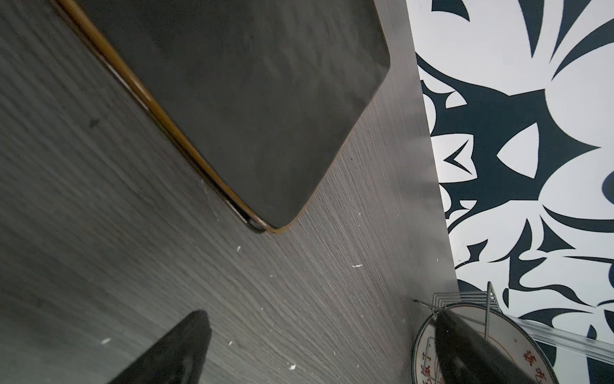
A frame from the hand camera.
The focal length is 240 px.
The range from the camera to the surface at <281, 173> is 12.9 cm.
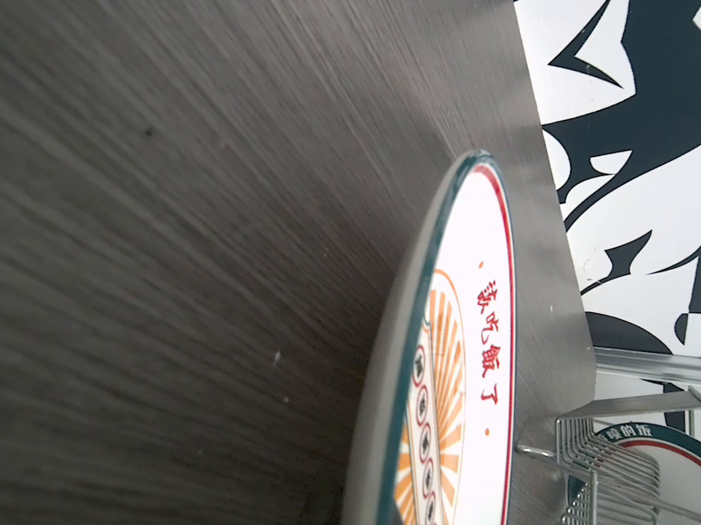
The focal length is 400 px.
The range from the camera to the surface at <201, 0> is 9.4 cm.
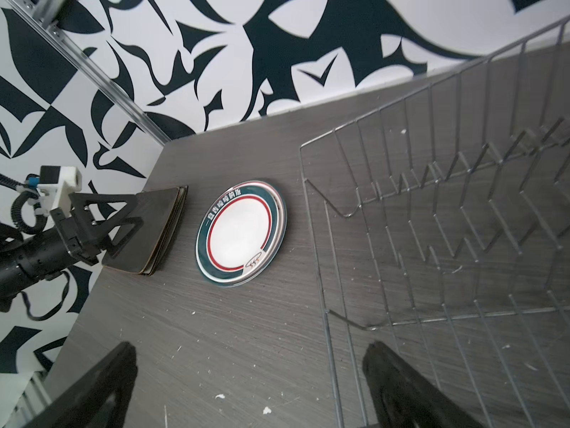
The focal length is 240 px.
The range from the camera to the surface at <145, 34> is 52.0 cm.
